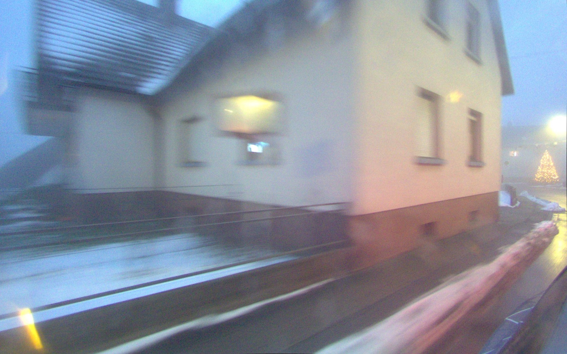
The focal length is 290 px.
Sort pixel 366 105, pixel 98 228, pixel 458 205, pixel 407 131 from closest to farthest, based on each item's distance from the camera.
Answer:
1. pixel 366 105
2. pixel 407 131
3. pixel 458 205
4. pixel 98 228

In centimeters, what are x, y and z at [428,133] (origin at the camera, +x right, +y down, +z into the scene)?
(315, -82, 621)

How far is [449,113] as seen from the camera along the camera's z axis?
6.49 m

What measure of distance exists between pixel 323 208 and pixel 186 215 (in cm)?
562

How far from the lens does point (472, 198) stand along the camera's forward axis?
24.6ft

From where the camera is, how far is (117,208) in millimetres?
9863

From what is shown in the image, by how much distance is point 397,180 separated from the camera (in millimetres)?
5028

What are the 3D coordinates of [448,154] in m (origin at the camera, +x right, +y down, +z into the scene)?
(3.72, -0.41, 6.47)

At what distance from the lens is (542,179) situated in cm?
4647

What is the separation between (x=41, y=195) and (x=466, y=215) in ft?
52.4

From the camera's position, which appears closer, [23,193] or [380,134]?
[380,134]

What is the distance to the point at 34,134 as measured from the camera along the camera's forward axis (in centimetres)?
1512

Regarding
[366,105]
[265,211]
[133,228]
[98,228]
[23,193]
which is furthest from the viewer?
[23,193]

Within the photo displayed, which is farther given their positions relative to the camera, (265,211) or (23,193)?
(23,193)

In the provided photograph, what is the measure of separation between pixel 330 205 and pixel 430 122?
3.21 m

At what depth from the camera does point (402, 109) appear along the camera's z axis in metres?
5.13

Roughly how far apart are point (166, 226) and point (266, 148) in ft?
15.6

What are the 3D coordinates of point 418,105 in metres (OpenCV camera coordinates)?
(2.63, -1.24, 5.55)

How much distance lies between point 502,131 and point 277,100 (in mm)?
9253

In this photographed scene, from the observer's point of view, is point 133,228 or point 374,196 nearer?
point 374,196

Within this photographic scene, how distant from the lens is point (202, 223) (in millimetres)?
8231

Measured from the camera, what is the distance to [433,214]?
6.04 metres

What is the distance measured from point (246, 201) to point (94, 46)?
5363 millimetres
